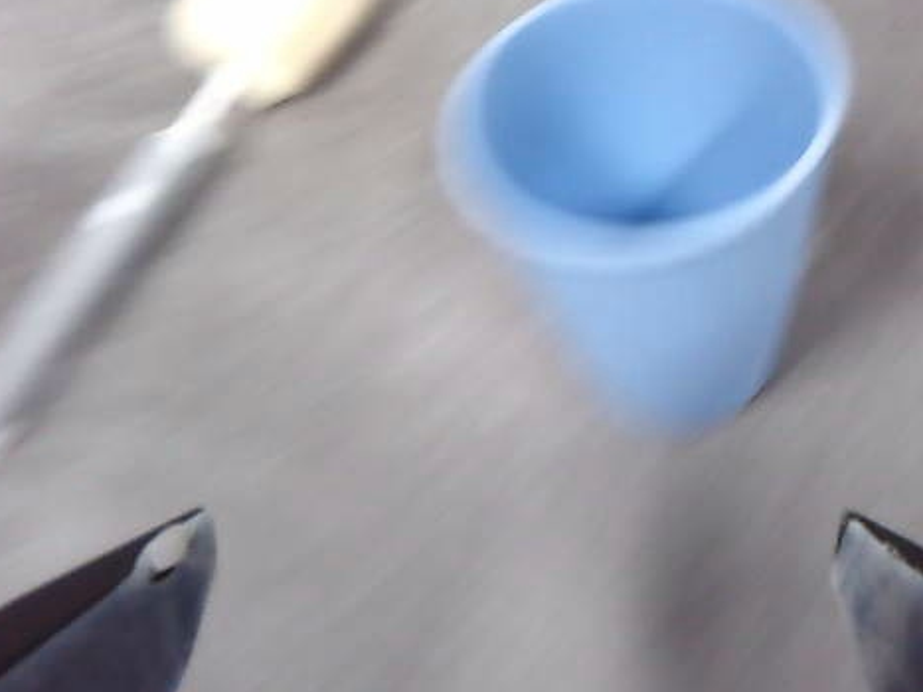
From the fingertips, the distance to the blue cup @ [639, 135] comes to 13.7 centimeters.
